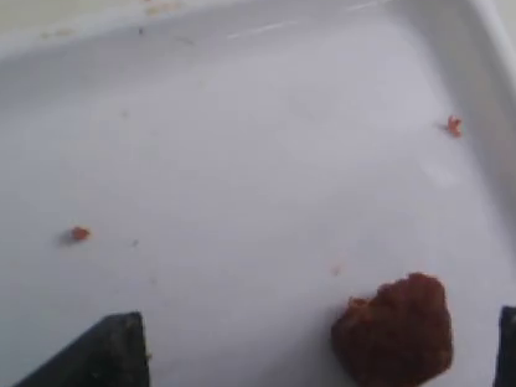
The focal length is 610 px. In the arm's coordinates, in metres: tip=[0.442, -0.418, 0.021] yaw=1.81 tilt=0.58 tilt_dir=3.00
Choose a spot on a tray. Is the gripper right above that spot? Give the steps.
Tray: pixel (244, 139)
Going straight down, the gripper lands at: (282, 341)
Error right in the picture ≈ -0.010 m
Error up in the picture ≈ 0.055 m
Picture right, in the arm's axes = (cos(yaw), sin(yaw)) = (cos(1.81), sin(1.81)) = (-0.237, 0.972)
Picture up, in the arm's axes = (-sin(yaw), cos(yaw)) = (-0.972, -0.237)
Move = error right · picture right + error up · picture up = -0.010 · (-0.237, 0.972) + 0.055 · (-0.972, -0.237) = (-0.051, -0.023) m
Goal = tip + move = (0.442, -0.418) + (-0.051, -0.023) = (0.391, -0.441) m
Length of the move = √((-0.051)² + (-0.023)²) = 0.056 m
Lined up (within 0.02 m)? 0.056 ≥ 0.02, so no
